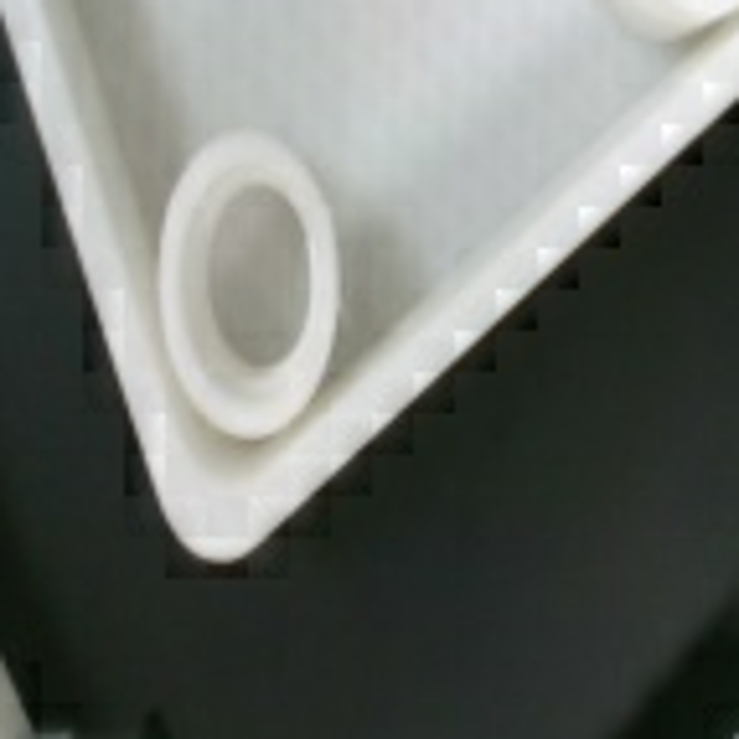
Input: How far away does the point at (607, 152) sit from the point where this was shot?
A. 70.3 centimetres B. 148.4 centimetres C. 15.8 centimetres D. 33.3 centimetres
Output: C. 15.8 centimetres
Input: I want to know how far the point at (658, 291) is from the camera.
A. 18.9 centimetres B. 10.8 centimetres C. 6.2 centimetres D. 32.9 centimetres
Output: A. 18.9 centimetres
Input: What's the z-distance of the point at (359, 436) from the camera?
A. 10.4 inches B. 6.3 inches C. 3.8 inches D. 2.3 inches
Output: B. 6.3 inches
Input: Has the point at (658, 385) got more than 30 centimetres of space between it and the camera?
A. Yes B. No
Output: B. No
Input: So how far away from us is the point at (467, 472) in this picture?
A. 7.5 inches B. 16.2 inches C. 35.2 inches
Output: A. 7.5 inches
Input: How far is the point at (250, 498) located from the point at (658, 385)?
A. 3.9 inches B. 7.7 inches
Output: A. 3.9 inches
